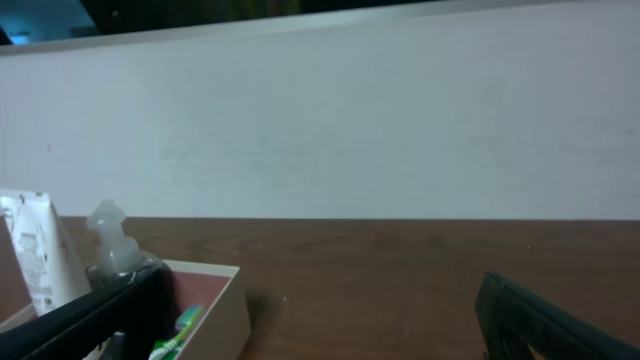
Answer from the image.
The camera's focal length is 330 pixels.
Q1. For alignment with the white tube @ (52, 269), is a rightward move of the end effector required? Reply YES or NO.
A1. NO

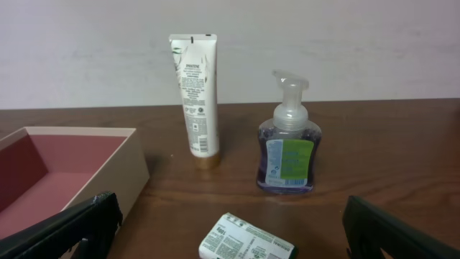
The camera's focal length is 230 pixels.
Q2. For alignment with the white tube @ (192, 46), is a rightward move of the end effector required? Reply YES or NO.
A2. NO

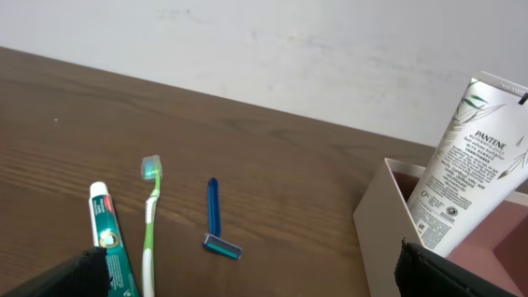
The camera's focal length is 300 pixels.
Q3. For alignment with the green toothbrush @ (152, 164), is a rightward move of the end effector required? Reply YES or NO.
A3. NO

